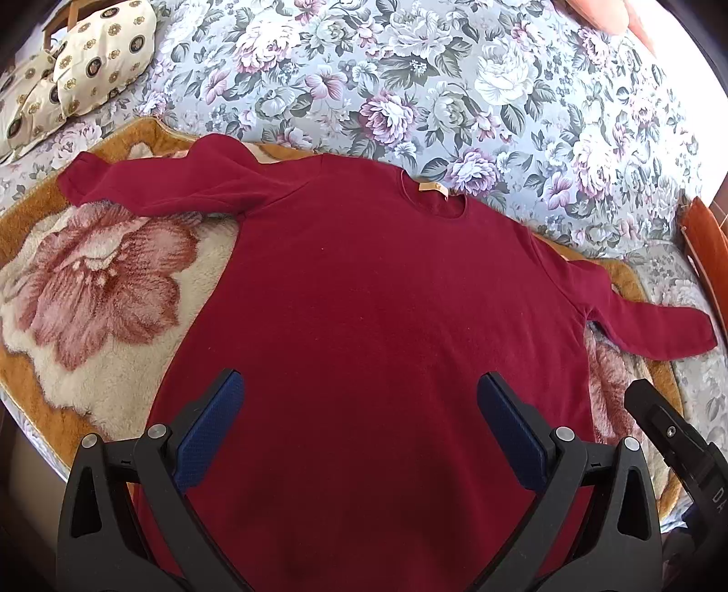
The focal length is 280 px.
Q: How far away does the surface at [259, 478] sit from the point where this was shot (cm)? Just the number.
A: 12.4
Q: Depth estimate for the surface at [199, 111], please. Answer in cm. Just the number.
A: 34.8
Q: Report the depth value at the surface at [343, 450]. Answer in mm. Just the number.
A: 144
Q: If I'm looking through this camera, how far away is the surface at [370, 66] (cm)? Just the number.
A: 31.1
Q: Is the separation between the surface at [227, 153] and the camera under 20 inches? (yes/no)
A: yes
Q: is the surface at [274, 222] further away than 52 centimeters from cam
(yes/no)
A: no
